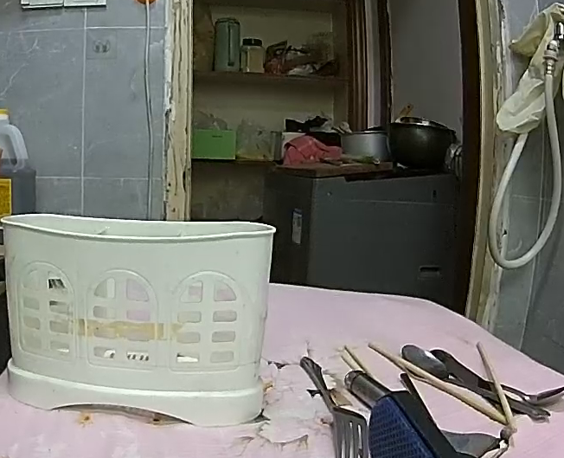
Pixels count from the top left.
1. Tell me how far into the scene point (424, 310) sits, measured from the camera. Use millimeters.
~643 millimeters
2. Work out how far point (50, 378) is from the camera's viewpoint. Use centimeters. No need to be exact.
~33 centimeters
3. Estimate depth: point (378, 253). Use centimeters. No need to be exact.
~150 centimeters
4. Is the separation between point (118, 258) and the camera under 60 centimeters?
yes
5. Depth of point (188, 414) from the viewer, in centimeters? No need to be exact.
~33 centimeters
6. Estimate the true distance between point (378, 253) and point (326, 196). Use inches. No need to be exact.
~9 inches
